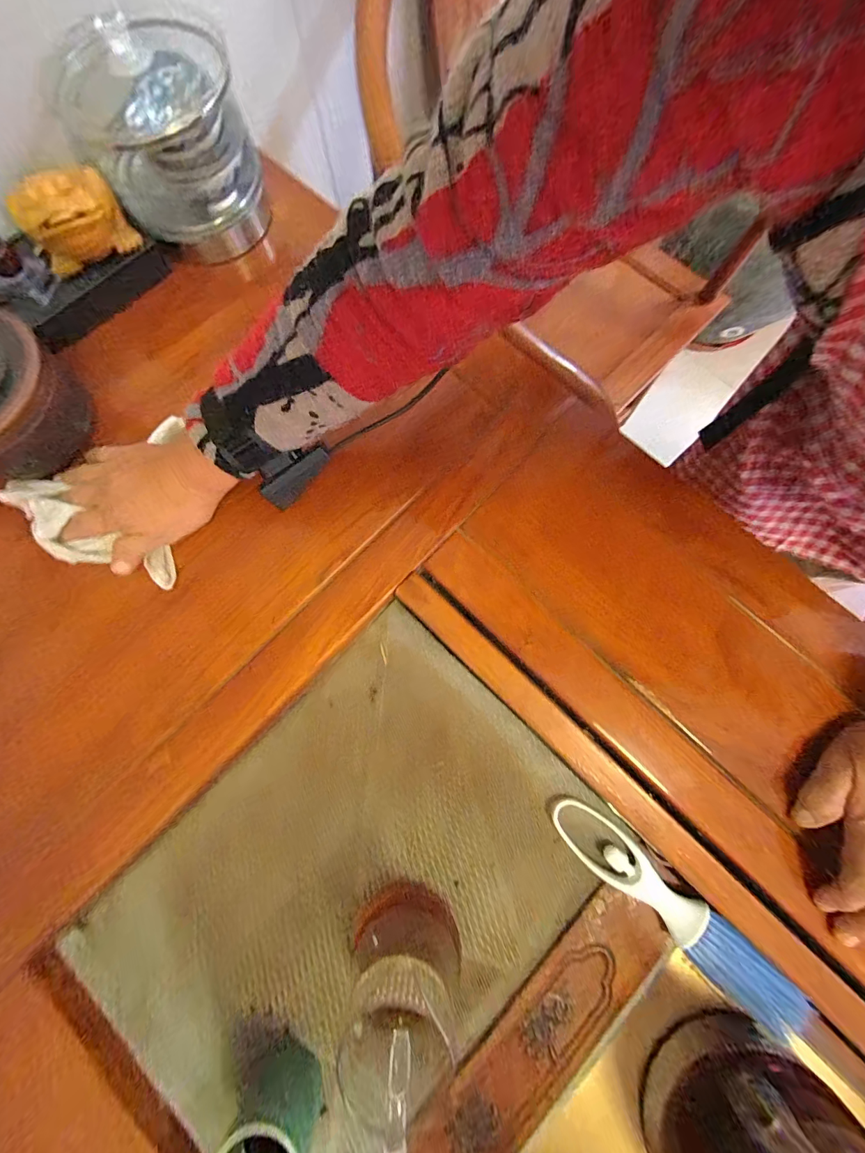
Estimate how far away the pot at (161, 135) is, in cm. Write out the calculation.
Edges: (123, 11), (203, 262)
Real size across the line of sight: about 26.9 cm
Apparent size = sqrt((203 - 123)^2 + (262 - 11)^2) = 263 px
Focal length: about 400 px
Distance from the camera = focal length * real size / apparent size = 400 * 26.9 / 263 = 40.9 cm
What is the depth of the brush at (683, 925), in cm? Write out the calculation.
Edges: (554, 799), (806, 1033)
Real size across the line of sight: about 28.3 cm
Apparent size = sqrt((806 - 554)^2 + (1033 - 799)^2) = 344 px
Distance from the camera = focal length * real size / apparent size = 400 * 28.3 / 344 = 32.9 cm
